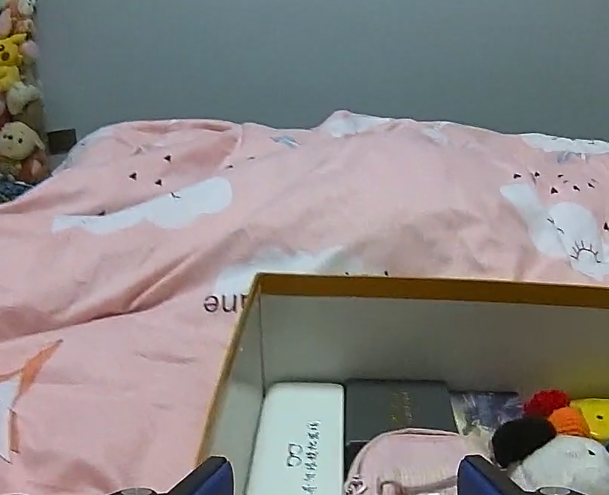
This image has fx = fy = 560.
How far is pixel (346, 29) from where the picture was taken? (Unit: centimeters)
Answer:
I'd say 185.5 centimeters.
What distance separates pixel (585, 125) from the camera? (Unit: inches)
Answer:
Roughly 75.3 inches.
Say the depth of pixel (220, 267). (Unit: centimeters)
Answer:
Its depth is about 53.7 centimeters.
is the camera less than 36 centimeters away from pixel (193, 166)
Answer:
Nope.
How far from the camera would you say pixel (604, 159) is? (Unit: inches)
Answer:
Around 35.7 inches.
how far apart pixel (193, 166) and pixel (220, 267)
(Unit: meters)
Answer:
Somewhere around 0.327 meters.
